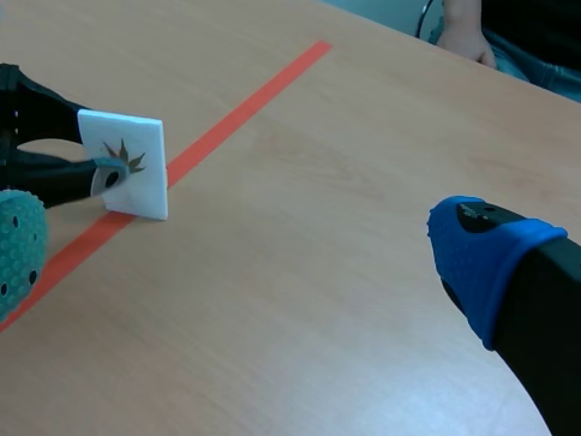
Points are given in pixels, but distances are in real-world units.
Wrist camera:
How far does pixel (485, 85) sit from pixel (165, 345)? Roughly is fine. Tell me briefly.
Estimated: 46 cm.
Any idea how far pixel (544, 142) is from pixel (563, 115)? Roughly is fine. Answer in a sentence.
I get 6 cm.
How far is pixel (563, 115) from where the picture was taken? Roughly is fine. Answer in a sentence.
The camera is 52 cm from pixel (563, 115).
From this vantage point, how far off is pixel (375, 224)? Roughly is fine. Answer in a sentence.
The camera is 40 cm from pixel (375, 224).
How far do you reckon pixel (153, 126) is from pixel (375, 224)? Roughly is fine. Answer in a sentence.
I get 20 cm.
How far is pixel (485, 85) from me, looking through this camera? Roughly is fine. Tell me briefly.
Estimated at 54 cm.
Along the viewing direction, how far away is pixel (153, 126)? Roughly is fine. Answer in a sentence.
It's roughly 32 cm from the lens.
Camera-wise, pixel (165, 345) or pixel (544, 142), which is closer? Tell me briefly.
Pixel (165, 345), it seems.
